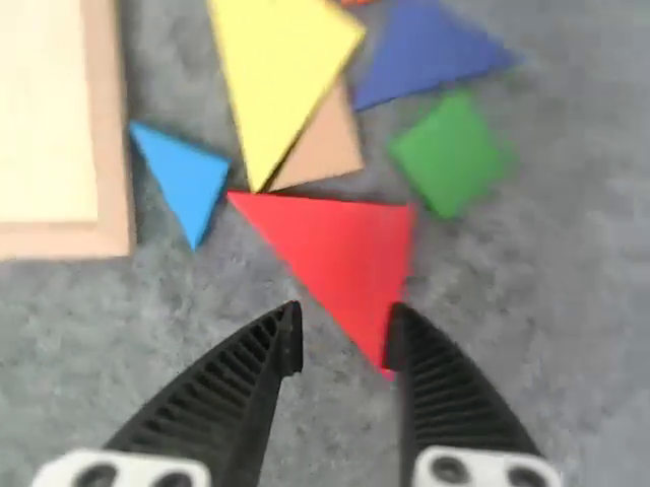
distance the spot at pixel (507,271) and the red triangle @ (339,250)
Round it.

7cm.

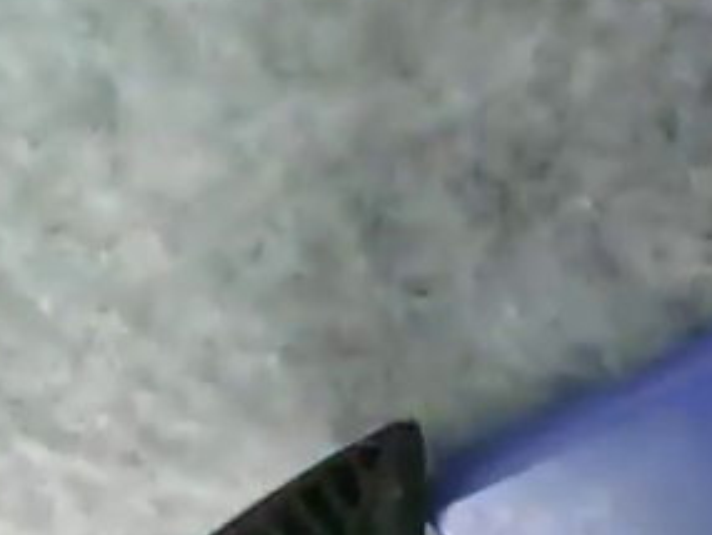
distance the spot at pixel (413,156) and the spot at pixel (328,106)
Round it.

1cm.

